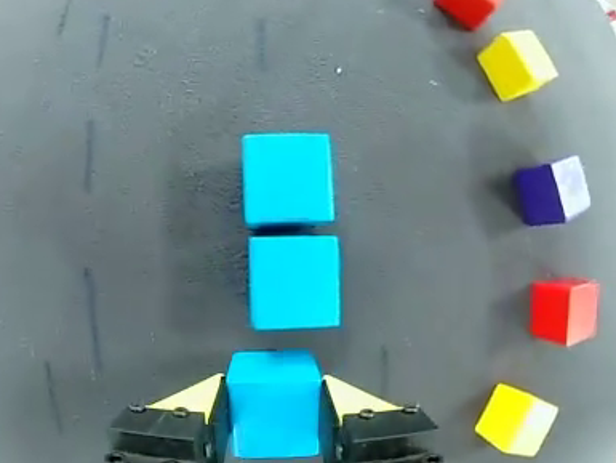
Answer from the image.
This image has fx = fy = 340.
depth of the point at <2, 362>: 11.3 centimeters.
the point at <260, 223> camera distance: 10.9 centimeters.
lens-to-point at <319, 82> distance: 14.6 centimeters.
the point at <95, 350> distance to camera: 12.4 centimeters.
